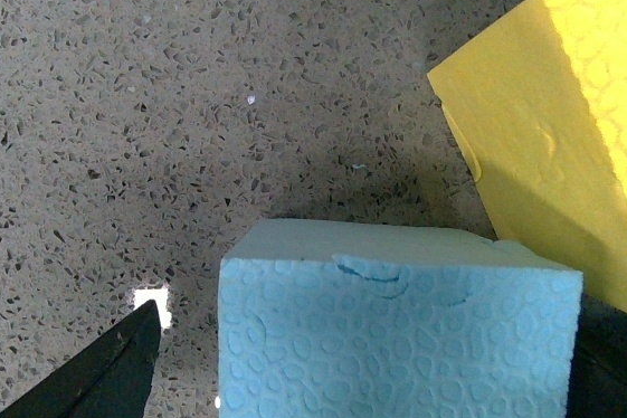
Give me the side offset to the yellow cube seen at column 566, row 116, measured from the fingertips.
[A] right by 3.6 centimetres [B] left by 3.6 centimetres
A
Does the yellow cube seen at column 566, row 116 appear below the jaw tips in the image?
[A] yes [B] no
B
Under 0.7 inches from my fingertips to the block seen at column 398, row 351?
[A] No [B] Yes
A
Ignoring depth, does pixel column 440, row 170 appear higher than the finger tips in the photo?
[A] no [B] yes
B
